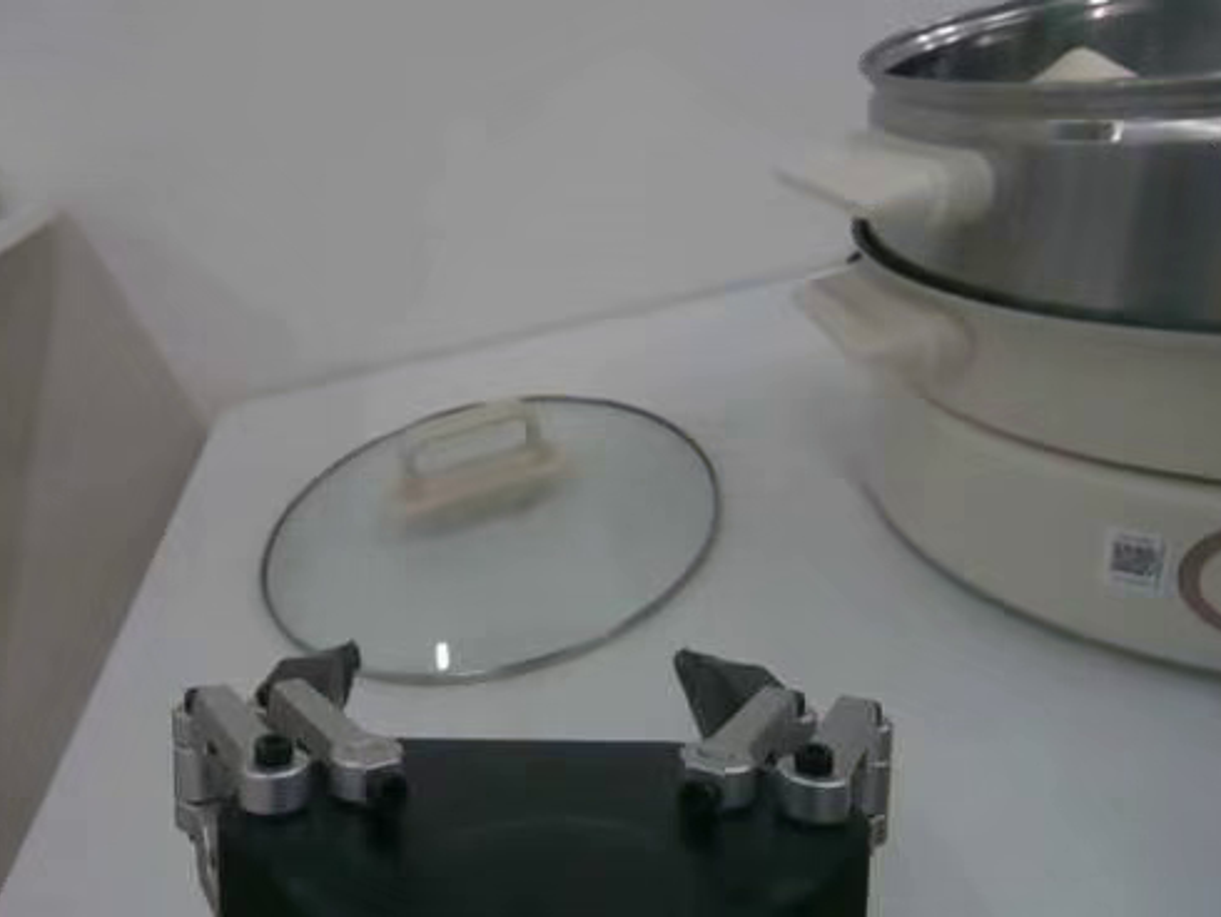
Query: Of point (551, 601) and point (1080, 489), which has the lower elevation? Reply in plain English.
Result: The one that's lower is point (551, 601).
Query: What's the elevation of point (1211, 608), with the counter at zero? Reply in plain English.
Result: Relative to the counter, the height of point (1211, 608) is 4.3 centimeters.
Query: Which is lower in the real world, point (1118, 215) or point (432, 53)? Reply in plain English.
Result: The one that's lower is point (1118, 215).
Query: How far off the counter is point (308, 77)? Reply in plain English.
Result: Measured up from the counter, point (308, 77) is at 24.1 centimeters.
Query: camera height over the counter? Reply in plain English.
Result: The camera is 28.5 centimeters above the counter.
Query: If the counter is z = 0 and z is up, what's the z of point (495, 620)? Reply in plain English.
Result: Point (495, 620) is 0.0 centimeters above the counter.
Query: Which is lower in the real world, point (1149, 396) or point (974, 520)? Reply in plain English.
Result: Of point (1149, 396) and point (974, 520), point (974, 520) is lower.
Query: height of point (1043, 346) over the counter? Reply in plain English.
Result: Point (1043, 346) is 13.4 centimeters above the counter.
